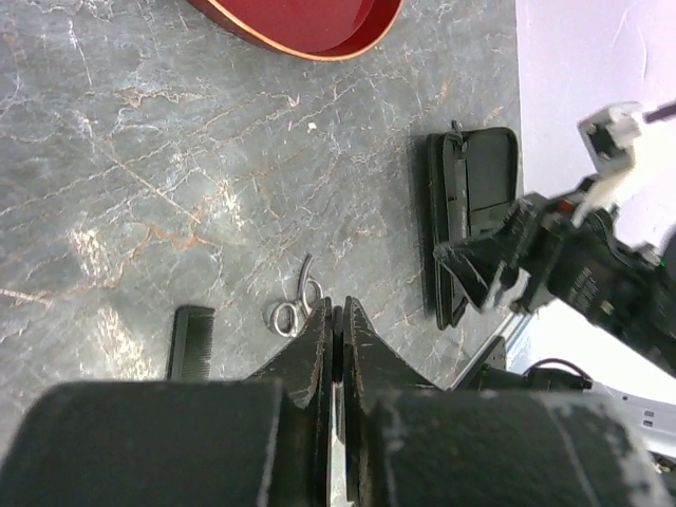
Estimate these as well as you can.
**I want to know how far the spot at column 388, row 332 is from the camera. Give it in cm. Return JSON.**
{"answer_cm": 42.5}

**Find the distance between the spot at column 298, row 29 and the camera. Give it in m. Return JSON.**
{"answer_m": 0.297}

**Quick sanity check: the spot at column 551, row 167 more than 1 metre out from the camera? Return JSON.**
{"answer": false}

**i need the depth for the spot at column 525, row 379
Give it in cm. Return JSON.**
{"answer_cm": 55.3}

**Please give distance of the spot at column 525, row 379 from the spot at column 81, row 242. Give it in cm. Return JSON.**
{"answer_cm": 54.0}

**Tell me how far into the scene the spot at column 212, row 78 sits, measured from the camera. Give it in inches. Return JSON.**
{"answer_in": 10.0}

